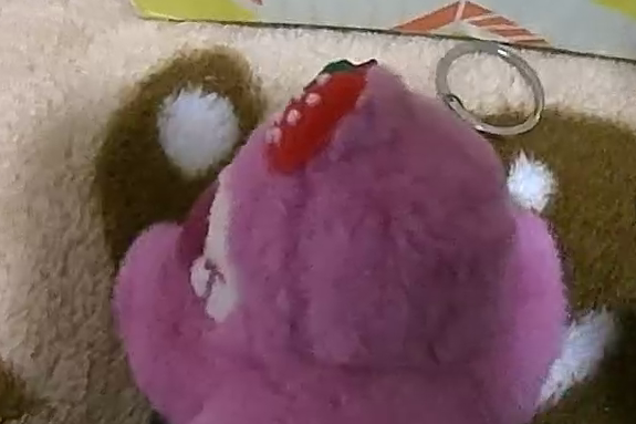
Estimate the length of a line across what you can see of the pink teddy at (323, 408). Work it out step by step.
Real size ~ 6.0 cm
Edges: (157, 413), (537, 402)
Apparent size = sqrt((537 - 157)**2 + (413 - 402)**2) = 380 px
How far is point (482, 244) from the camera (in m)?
0.090
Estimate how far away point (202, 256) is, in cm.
9.8
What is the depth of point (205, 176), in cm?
13.4
